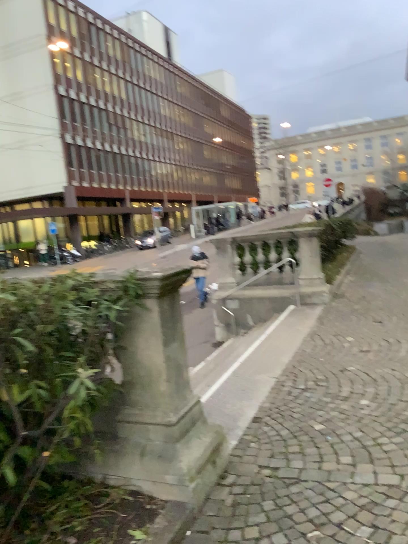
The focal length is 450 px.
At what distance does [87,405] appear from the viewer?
8.59 ft

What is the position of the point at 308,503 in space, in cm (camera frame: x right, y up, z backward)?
(61, -138, -260)

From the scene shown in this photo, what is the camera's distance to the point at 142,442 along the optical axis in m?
2.82

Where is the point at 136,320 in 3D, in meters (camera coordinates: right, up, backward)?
(-0.43, -0.35, -2.86)

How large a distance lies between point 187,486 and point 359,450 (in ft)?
4.13

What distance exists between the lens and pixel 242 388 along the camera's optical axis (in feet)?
14.7

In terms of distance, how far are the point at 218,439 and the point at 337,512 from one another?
0.99m

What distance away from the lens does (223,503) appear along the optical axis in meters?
2.72

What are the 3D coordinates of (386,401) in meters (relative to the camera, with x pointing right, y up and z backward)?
(1.61, -1.19, -3.94)

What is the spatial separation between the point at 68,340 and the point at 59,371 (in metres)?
0.39

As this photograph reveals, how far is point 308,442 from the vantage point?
3352mm

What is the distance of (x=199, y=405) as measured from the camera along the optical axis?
336cm

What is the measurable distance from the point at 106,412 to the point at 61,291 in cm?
84

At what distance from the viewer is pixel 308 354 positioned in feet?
16.3

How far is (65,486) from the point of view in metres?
2.77

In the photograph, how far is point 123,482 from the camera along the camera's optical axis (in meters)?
2.79

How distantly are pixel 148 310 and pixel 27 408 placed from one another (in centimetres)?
89
